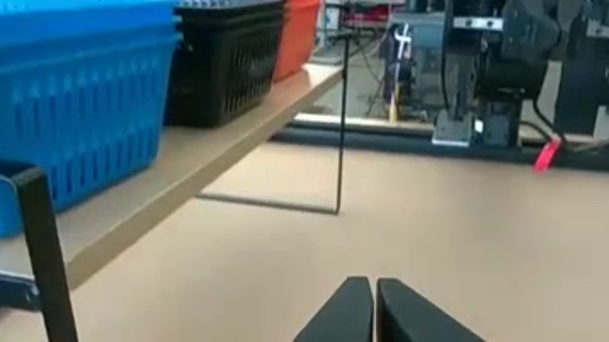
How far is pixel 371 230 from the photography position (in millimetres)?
459

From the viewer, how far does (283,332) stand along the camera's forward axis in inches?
13.43

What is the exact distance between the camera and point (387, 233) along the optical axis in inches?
17.91

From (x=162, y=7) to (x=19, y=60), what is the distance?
0.274 feet

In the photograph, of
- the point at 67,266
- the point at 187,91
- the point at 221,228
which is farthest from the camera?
the point at 221,228

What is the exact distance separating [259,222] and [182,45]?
0.193 meters

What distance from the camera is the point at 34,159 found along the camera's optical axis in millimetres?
208

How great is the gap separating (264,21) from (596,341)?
0.293 metres

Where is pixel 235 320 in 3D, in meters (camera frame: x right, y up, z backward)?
(-0.044, -0.097, -0.353)

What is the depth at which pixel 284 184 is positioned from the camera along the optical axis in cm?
54.4

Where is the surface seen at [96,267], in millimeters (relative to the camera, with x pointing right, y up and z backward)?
(-77, -36, -205)

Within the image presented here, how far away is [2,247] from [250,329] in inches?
7.33

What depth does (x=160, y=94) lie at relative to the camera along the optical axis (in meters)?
0.277

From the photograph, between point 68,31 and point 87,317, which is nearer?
point 68,31

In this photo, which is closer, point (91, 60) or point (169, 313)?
point (91, 60)

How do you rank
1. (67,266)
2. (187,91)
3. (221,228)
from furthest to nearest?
(221,228), (187,91), (67,266)

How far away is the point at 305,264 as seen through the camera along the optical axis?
41.2 centimetres

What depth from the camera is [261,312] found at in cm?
36.0

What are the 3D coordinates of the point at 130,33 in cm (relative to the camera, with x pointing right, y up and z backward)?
(-7.5, 5.9, -24.5)

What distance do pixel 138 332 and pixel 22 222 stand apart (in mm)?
194

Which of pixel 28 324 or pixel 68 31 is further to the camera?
pixel 28 324

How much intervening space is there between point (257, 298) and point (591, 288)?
0.236 m

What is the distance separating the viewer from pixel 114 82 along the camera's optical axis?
9.53 inches
